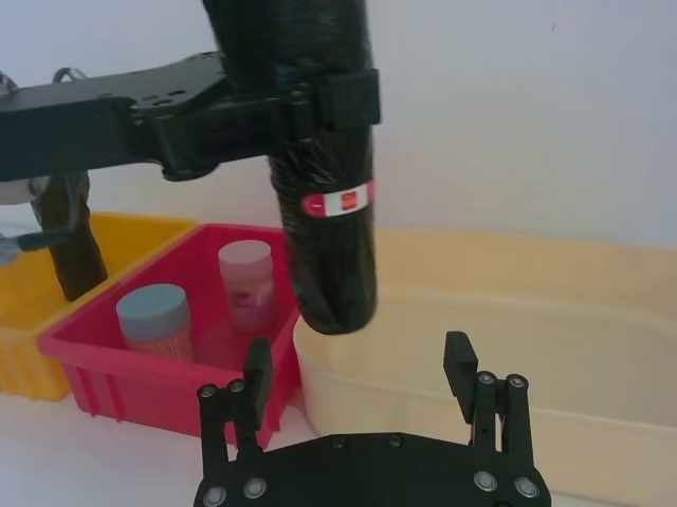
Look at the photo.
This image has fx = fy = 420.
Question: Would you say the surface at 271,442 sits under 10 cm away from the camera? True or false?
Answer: False

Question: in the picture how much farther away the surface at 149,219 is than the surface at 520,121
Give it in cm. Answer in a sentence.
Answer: The surface at 149,219 is 8 cm farther back.

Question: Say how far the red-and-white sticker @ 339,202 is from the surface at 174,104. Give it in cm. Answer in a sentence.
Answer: They're about 7 cm apart.

